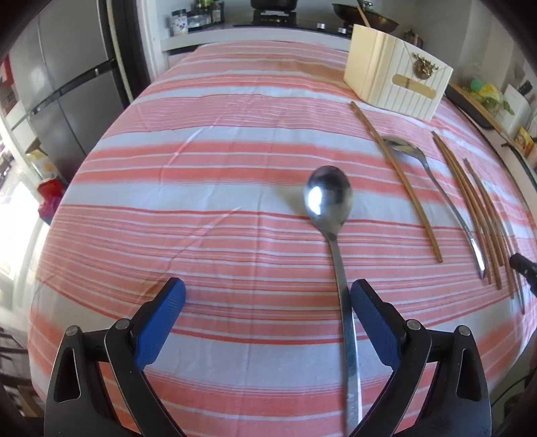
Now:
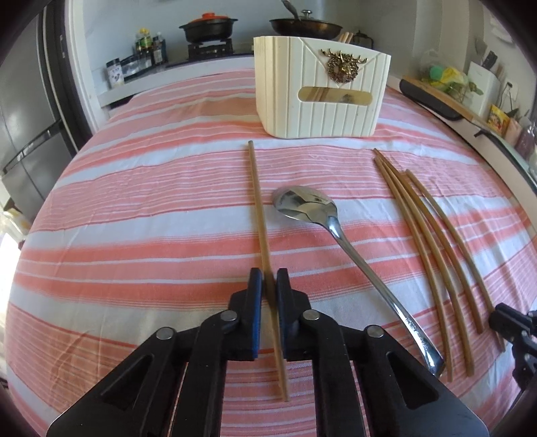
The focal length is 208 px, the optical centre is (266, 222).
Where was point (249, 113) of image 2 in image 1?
[338, 80]
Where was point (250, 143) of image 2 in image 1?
[352, 102]
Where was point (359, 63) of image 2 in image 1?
[434, 69]
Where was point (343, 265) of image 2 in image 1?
[430, 188]
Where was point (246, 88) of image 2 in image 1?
[324, 60]
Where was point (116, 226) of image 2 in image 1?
[256, 129]
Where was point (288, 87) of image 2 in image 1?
[386, 72]
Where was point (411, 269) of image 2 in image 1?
[462, 205]
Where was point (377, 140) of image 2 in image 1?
[432, 126]
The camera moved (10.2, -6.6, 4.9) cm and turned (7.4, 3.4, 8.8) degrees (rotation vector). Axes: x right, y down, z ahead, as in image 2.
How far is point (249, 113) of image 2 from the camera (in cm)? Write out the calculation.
Same point in image 1: (338, 80)
Lens distortion: too large to triangulate
Depth by eye ≈ 28.3 cm
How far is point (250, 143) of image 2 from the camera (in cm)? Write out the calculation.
Same point in image 1: (352, 102)
Lens distortion: too large to triangulate
Depth by eye ≈ 22.2 cm
